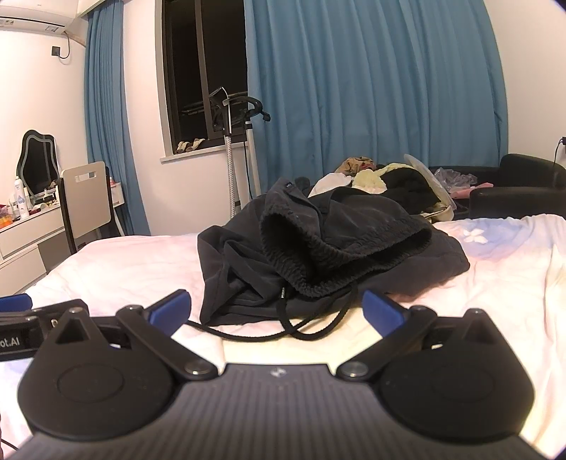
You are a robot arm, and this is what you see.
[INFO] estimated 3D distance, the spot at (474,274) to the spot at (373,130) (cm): 125
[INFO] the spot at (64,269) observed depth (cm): 50
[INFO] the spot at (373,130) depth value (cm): 138
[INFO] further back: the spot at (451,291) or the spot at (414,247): spot at (414,247)
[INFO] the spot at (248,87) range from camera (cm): 134
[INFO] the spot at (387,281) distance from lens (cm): 33
